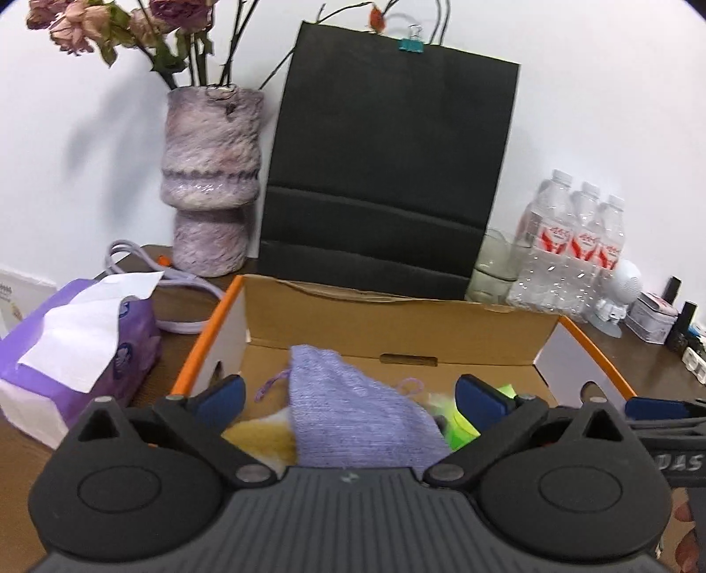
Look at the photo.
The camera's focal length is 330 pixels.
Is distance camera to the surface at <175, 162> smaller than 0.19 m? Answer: No.
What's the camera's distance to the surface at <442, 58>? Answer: 0.284 m.
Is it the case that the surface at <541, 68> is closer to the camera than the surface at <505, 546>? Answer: No.
